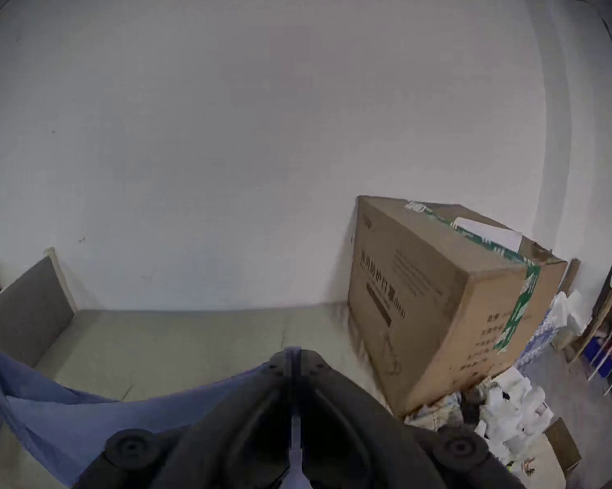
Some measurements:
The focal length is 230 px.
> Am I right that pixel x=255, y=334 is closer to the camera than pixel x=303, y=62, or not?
No
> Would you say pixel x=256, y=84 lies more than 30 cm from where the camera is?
Yes
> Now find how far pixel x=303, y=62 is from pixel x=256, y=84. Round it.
About 18 cm
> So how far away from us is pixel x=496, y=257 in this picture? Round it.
About 40 cm
